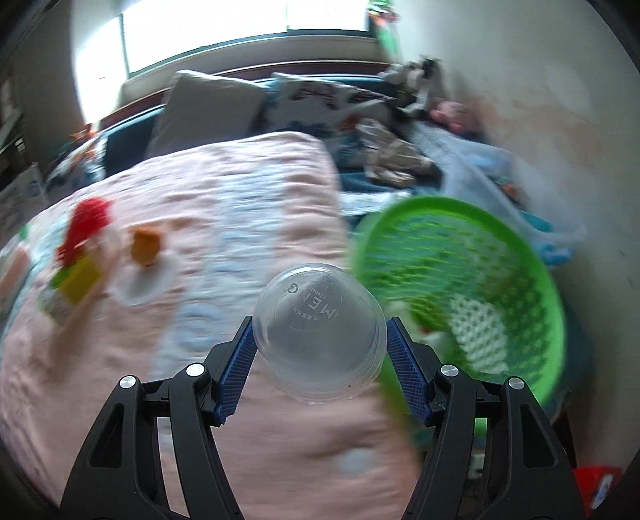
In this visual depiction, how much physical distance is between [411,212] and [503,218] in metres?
0.337

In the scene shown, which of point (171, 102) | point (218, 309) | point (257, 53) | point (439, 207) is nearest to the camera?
point (218, 309)

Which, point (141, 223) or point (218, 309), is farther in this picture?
point (141, 223)

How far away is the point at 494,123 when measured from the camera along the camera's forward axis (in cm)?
69.8

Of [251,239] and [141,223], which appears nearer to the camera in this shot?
[251,239]

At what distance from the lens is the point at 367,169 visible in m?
0.914

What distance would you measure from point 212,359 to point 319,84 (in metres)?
1.170

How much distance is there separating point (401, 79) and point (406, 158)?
1.708ft

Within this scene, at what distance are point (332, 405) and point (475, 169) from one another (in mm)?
580

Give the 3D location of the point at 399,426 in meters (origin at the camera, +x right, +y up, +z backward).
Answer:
(0.052, -0.114, -0.133)

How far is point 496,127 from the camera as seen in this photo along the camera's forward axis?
0.695 metres

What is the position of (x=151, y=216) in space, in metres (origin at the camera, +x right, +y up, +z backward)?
(-0.247, 0.060, -0.293)

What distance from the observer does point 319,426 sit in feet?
0.444

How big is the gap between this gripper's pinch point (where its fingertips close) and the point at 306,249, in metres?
0.122

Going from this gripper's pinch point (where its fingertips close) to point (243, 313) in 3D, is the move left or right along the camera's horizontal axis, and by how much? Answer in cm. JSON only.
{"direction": "left", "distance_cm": 6.7}

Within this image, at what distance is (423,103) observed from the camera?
0.874 meters

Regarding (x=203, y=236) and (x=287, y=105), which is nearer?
(x=203, y=236)

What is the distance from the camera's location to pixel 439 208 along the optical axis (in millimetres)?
279

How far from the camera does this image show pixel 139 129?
35.17 inches

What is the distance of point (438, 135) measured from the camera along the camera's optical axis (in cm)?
83.0

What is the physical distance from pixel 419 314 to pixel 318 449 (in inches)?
13.24

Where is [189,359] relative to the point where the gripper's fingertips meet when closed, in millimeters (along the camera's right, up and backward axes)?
(-109, -45, -37)

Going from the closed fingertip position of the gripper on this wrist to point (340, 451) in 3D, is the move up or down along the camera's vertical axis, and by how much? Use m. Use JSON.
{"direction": "down", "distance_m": 0.088}

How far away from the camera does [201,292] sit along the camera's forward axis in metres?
0.211

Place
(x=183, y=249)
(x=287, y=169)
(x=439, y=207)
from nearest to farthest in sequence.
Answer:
(x=183, y=249)
(x=439, y=207)
(x=287, y=169)

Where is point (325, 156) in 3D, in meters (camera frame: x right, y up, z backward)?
(0.005, 0.186, -0.424)

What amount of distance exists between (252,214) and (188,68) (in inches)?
71.69
